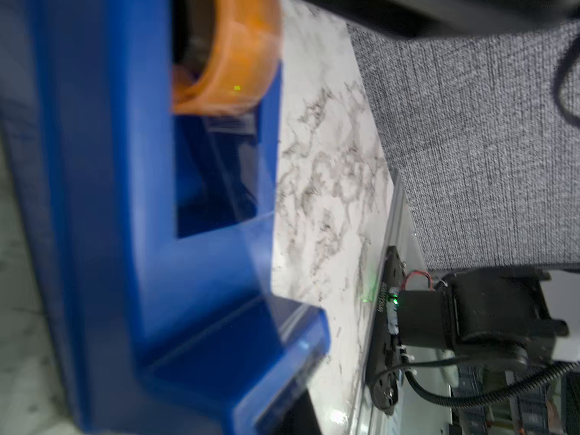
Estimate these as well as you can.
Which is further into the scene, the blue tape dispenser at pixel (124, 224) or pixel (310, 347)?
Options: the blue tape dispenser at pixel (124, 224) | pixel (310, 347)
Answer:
pixel (310, 347)
